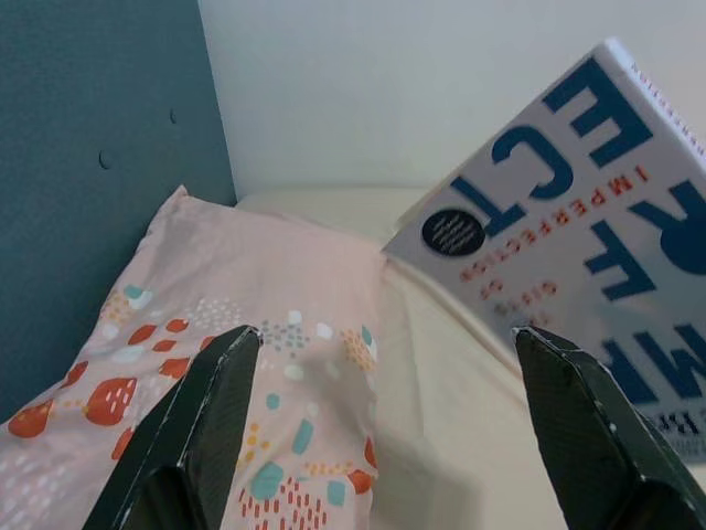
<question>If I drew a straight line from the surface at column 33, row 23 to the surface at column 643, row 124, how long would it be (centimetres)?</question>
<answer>about 55.6 cm</answer>
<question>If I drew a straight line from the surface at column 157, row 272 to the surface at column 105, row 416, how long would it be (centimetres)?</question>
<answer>about 23.0 cm</answer>
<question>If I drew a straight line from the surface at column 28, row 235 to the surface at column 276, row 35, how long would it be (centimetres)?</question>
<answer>about 61.2 cm</answer>
